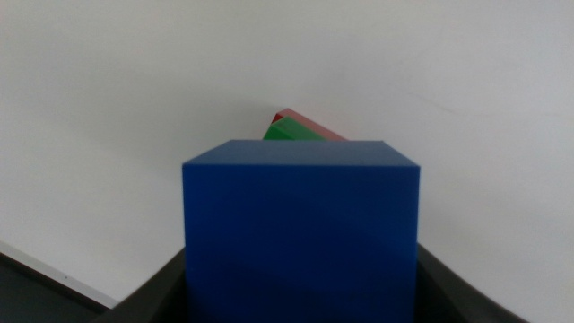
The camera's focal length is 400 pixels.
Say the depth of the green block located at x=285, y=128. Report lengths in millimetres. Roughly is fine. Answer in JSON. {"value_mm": 180}
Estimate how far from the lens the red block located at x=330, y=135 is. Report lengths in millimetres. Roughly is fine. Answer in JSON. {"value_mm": 239}
